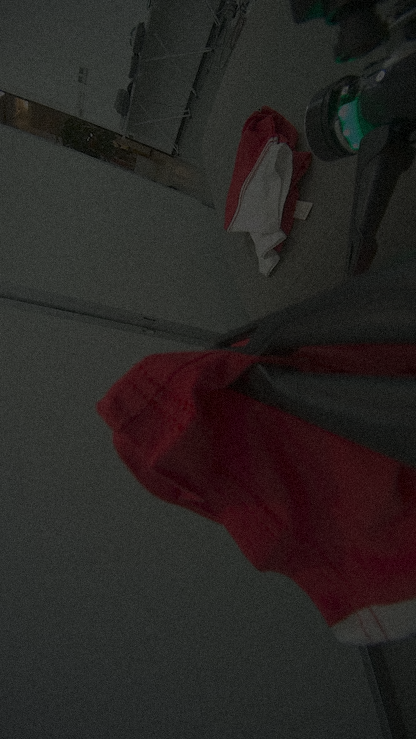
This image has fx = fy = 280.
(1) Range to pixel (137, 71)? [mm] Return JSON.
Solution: {"value_mm": 2598}
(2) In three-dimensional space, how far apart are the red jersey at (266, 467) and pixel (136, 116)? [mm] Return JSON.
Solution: {"value_mm": 4098}
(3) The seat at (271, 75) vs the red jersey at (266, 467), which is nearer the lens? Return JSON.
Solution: {"value": "red jersey"}
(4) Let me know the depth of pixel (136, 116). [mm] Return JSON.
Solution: {"value_mm": 3009}
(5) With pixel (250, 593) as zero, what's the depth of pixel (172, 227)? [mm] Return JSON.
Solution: {"value_mm": 691}
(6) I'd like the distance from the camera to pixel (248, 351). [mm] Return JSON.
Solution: {"value_mm": 81}
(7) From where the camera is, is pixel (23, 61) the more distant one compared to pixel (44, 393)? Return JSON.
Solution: {"value": true}
